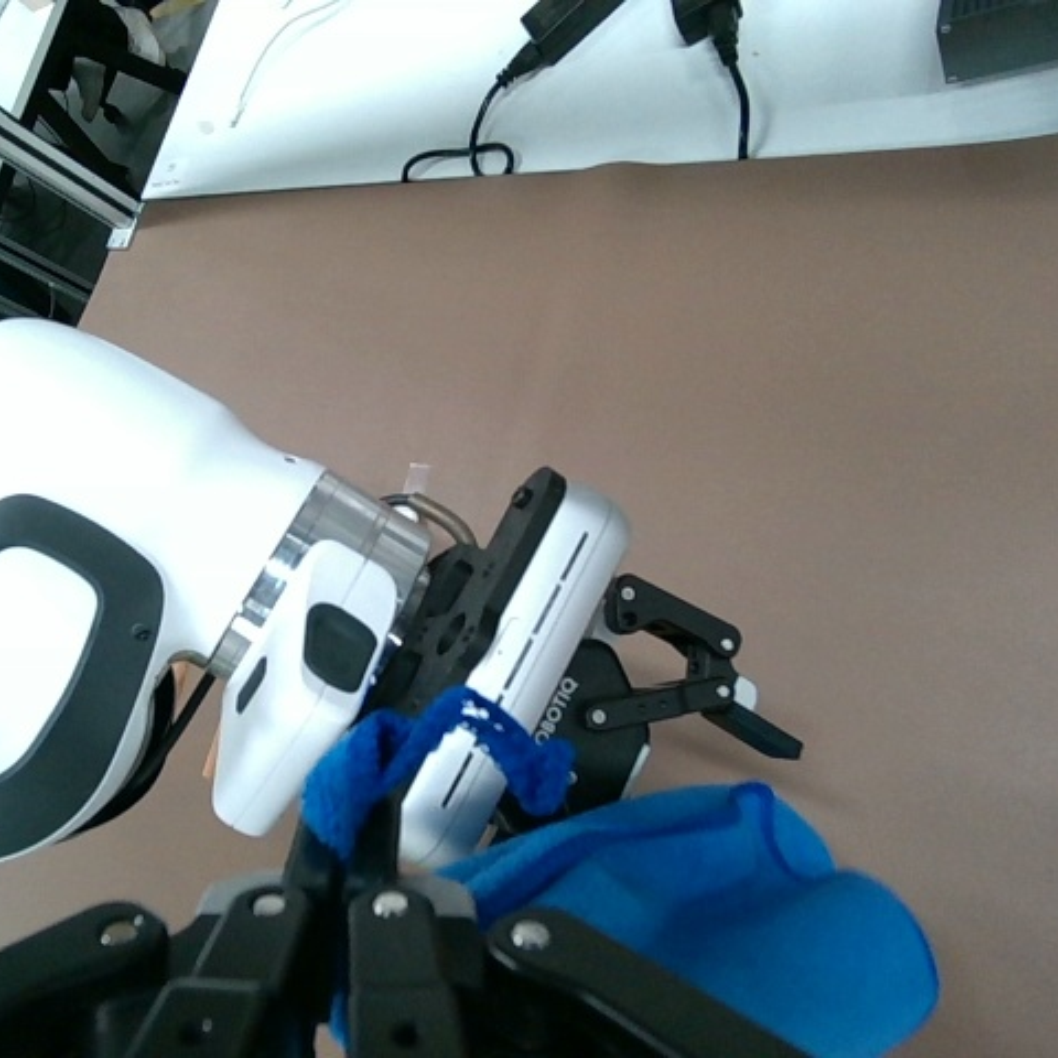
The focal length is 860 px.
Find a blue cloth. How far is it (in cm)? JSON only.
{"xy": [708, 880], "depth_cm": 17.9}
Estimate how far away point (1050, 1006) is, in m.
0.390
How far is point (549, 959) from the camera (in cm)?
10.4
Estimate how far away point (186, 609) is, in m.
0.283
